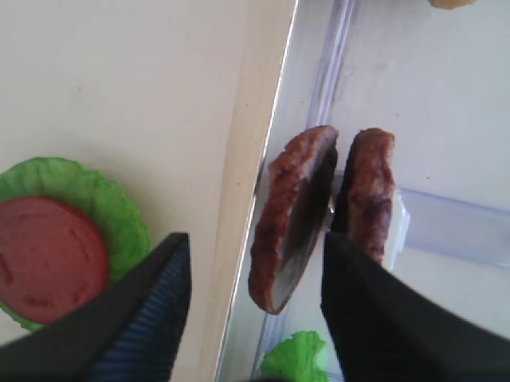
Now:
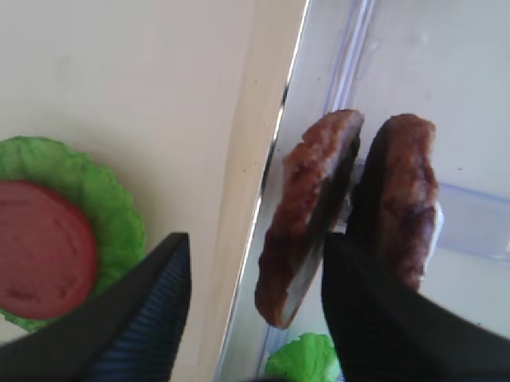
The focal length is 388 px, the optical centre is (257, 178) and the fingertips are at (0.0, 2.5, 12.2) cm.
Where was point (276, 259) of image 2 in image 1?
[264, 247]
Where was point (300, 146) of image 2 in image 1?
[282, 154]
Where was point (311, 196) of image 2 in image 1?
[292, 193]
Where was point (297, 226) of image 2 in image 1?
[280, 218]
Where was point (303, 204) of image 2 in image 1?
[285, 199]
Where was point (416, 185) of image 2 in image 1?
[375, 182]
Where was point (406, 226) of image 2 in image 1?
[368, 214]
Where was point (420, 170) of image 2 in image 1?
[380, 171]
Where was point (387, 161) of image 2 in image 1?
[355, 166]
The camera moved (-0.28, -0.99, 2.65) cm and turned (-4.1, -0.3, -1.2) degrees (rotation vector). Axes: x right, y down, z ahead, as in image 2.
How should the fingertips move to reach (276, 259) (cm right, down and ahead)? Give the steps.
In image 1: (264, 247)
Lens distortion: small
With the camera's turn undone = (264, 247) rotated by (4.1, 0.3, 1.2) degrees = (265, 219)
Disparity in y = 219 - 259 = -40 px
Pixels from centre = 219 - 178 = 41 px
Depth = (focal length · move down - pixels from centre · move ahead) / disparity = (388 · (-0.99) - 41 · 2.65) / (-40) = (-384.12 - 108.65) / (-40) = -492.77 / (-40) = 12.3 cm
Right of the camera = (x - centre x) · depth / focal length = (276 - 257) · 12.3 / 388 = 0.6 cm
Down from the camera = (y - centre y) · depth / focal length = (259 - 178) · 12.3 / 388 = 2.6 cm
Offset = (right, down, depth) - fingertips = (0.6, 2.6, 12.3) - (0.0, 2.5, 12.2) = (0.6, 0.1, 0.1) cm
Is that point where the fingertips would close? yes
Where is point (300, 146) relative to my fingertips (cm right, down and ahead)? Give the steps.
In image 1: (282, 154)
Lens distortion: small
With the camera's turn undone = (282, 154) rotated by (4.1, 0.3, 1.2) degrees = (285, 127)
Disparity in y = 127 - 146 = -19 px
Pixels from centre = 127 - 178 = -51 px
Depth = (focal length · move down - pixels from centre · move ahead) / disparity = (388 · (-0.99) - (-51) · 2.65) / (-19) = (-384.12 - (-135.15)) / (-19) = -248.97 / (-19) = 13.1 cm
Right of the camera = (x - centre x) · depth / focal length = (300 - 257) · 13.1 / 388 = 1.5 cm
Down from the camera = (y - centre y) · depth / focal length = (146 - 178) · 13.1 / 388 = -1.1 cm
Offset = (right, down, depth) - fingertips = (1.5, -1.1, 13.1) - (0.0, 2.5, 12.2) = (1.5, -3.6, 0.9) cm
Is that point where the fingertips would close? no
